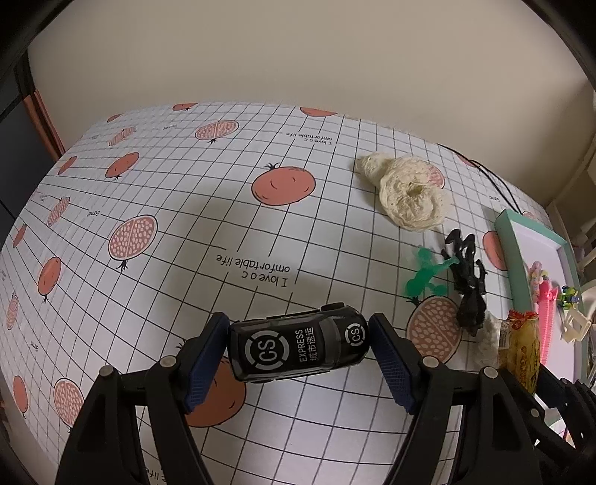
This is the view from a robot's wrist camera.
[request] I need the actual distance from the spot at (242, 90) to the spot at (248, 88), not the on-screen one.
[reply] 1.5 centimetres
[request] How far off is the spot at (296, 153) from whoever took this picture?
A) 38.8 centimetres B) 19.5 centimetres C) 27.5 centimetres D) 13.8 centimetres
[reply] C
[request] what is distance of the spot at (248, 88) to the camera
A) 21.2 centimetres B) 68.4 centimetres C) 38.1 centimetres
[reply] C
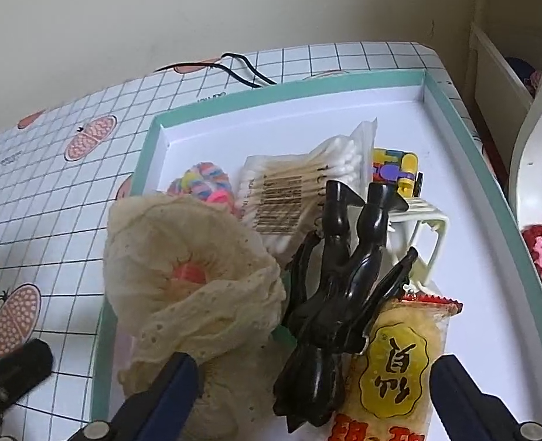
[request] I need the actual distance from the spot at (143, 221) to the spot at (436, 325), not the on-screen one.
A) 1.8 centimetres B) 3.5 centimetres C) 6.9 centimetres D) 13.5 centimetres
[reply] D
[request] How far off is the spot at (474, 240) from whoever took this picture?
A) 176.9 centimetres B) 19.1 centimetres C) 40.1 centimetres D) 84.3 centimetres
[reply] B
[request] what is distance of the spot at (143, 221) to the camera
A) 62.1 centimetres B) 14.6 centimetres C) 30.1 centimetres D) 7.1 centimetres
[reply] B
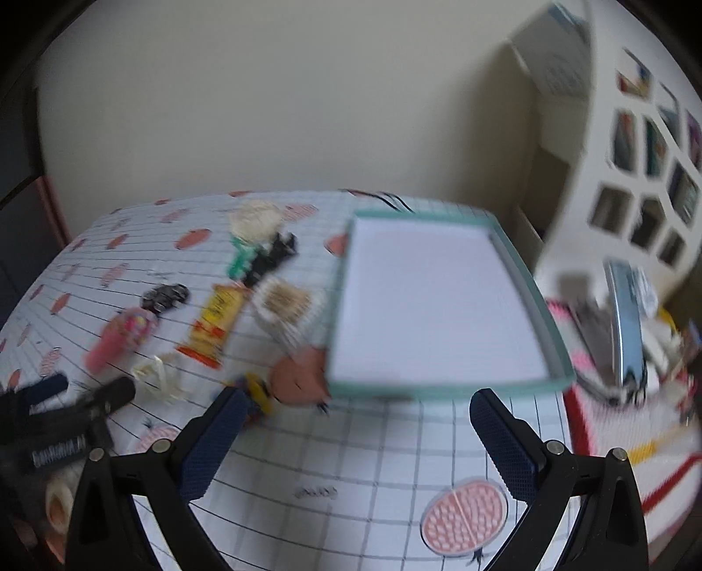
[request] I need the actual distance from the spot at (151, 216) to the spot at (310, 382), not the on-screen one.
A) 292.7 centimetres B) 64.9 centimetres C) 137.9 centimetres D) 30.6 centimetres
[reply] B
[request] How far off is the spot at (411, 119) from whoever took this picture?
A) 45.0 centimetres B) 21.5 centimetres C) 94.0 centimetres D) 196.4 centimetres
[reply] A
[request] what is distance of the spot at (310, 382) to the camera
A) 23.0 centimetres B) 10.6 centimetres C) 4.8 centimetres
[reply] A
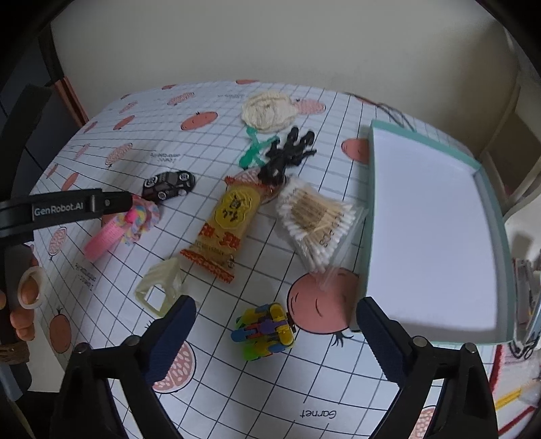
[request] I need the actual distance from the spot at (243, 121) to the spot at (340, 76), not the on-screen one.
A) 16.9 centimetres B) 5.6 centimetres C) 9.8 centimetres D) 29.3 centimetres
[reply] D
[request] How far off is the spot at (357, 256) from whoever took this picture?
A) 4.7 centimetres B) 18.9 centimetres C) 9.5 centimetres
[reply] B
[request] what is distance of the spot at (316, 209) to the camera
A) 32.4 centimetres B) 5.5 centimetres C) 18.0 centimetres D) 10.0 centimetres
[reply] C
